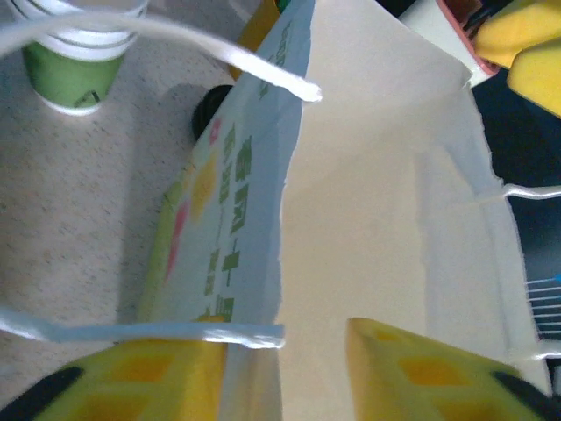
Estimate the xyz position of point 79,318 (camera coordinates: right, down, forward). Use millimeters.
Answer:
(-165, 89, 277)

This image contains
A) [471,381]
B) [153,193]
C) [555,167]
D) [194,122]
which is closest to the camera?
[471,381]

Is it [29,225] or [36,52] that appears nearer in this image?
[36,52]

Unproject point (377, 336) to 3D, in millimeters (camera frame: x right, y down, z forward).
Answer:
(22, 29, 77)

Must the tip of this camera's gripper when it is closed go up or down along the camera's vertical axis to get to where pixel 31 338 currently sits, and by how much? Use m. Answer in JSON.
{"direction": "down", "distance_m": 0.063}

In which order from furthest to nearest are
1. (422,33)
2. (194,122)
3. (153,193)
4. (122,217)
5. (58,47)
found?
(422,33) > (194,122) > (153,193) > (122,217) > (58,47)

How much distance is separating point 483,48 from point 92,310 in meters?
0.336

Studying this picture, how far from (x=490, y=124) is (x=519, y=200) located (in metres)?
0.148

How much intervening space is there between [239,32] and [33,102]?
0.935 feet

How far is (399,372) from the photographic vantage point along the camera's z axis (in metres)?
0.064

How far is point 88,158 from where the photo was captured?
319mm

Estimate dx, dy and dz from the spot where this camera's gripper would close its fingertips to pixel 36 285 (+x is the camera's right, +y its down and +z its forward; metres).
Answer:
(-0.196, 0.026, 0.176)

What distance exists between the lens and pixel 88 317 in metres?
0.281

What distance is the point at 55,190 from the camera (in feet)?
0.970

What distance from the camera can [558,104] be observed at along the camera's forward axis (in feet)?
0.449

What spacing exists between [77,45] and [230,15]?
1.002ft

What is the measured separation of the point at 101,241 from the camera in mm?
304

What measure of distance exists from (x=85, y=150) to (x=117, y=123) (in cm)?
4.5

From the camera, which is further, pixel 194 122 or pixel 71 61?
pixel 194 122

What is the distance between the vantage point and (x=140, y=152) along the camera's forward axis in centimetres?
34.9

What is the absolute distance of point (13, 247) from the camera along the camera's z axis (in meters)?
0.268

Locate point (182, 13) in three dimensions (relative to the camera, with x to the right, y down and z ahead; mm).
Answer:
(-125, -252, 434)

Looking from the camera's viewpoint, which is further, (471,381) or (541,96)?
(541,96)

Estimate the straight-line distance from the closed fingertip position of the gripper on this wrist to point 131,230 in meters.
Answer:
0.269

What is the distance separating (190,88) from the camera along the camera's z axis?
0.406m

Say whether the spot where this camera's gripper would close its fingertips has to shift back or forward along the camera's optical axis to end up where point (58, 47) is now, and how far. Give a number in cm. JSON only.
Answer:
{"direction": "forward", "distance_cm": 14.0}

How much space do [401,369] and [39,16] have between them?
0.273m
